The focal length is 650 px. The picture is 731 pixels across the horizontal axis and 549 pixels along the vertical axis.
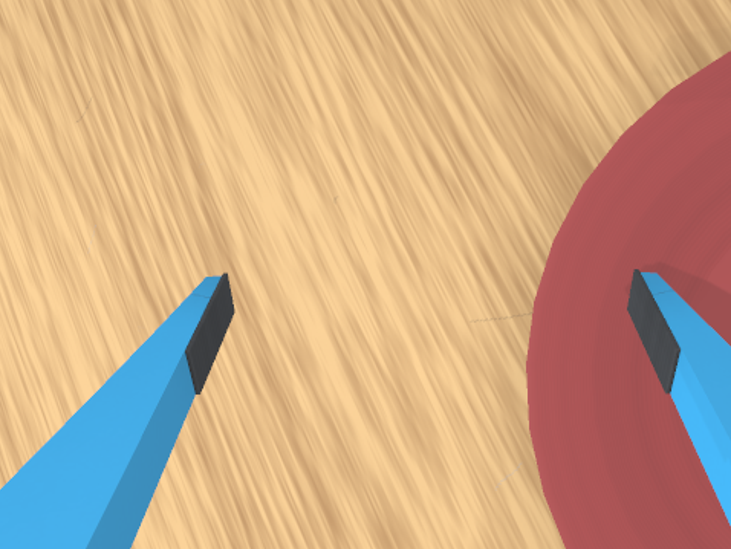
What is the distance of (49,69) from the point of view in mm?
299

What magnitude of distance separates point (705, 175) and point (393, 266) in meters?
0.11

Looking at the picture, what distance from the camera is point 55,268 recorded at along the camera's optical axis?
29.2cm

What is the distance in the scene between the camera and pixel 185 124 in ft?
0.91

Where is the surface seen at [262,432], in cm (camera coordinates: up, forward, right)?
(-6.1, 26.1, -4.0)

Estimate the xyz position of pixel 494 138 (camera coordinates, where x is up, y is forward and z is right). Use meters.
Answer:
(0.051, 0.240, 0.048)

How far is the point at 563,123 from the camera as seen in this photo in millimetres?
233

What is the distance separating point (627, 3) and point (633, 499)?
17.1 cm

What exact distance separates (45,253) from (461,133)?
18.8 centimetres

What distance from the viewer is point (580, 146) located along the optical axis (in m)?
0.23

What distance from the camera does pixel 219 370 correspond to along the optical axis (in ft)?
0.88

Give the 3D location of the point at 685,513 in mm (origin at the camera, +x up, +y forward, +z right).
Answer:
(-77, 209, 103)

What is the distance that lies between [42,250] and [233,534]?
0.483ft

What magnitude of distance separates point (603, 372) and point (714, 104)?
3.66 inches

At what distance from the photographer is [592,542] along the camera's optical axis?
8.05 inches

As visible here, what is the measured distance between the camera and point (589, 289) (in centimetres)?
21.1

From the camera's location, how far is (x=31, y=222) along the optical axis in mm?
297

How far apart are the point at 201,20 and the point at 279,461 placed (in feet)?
0.60
